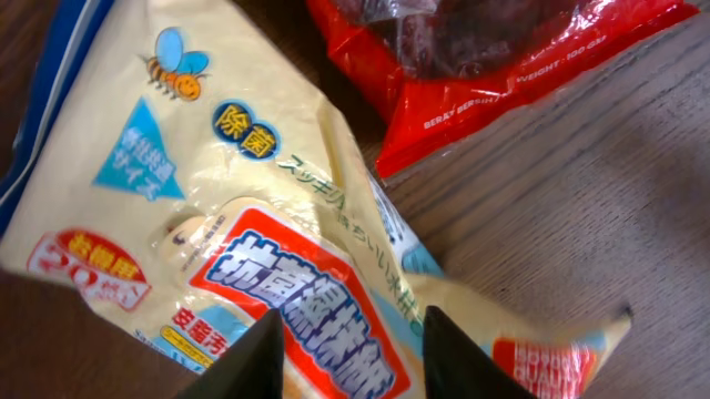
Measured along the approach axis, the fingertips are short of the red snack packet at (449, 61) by 5.8 centimetres.
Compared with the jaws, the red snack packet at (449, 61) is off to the right.
